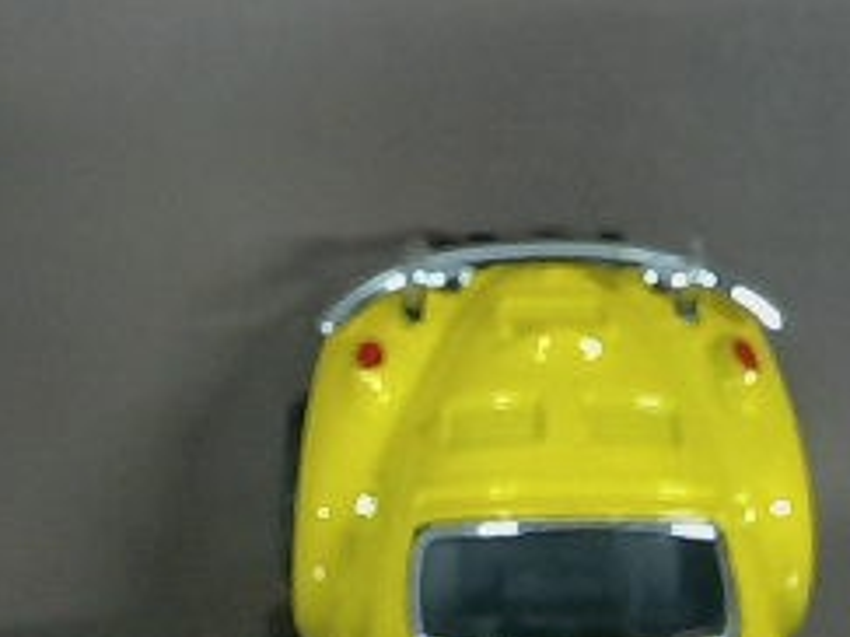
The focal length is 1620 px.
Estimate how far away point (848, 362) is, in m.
0.16
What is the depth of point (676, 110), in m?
0.16
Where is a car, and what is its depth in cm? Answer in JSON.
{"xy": [550, 526], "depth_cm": 12.9}
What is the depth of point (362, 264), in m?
0.16
